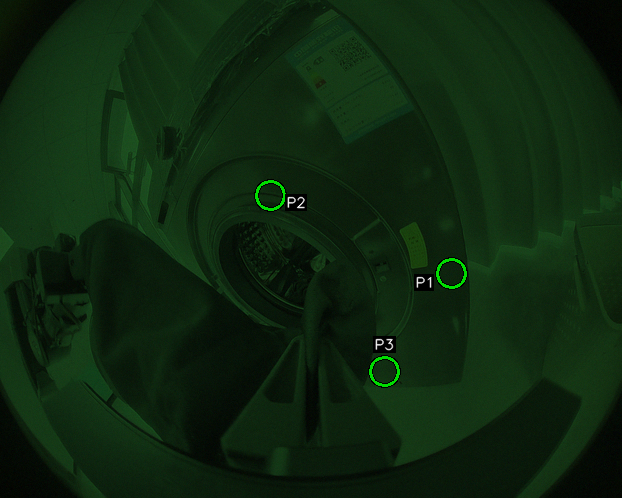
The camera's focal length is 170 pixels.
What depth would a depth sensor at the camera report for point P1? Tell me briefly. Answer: About 15.7 centimetres from the camera.
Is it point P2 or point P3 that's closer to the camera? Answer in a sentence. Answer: Point P2 is closer.
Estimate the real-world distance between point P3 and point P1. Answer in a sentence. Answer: It comes to 32.4 centimetres.
